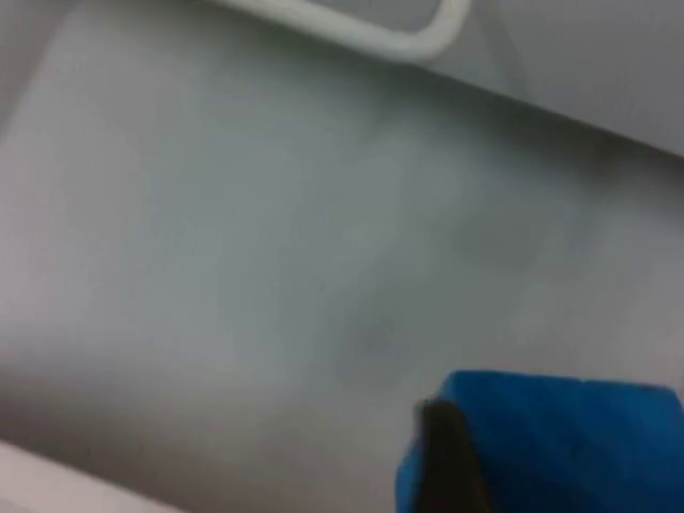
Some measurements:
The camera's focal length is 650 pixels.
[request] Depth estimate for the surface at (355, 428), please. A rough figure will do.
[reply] 0.23 meters
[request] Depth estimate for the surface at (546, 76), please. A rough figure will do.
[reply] 0.17 meters
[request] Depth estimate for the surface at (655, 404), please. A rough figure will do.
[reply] 0.12 meters
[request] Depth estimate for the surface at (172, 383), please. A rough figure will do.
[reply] 0.23 meters
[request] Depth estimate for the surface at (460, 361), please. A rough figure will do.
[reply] 0.24 meters
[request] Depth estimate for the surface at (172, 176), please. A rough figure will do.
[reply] 0.26 meters
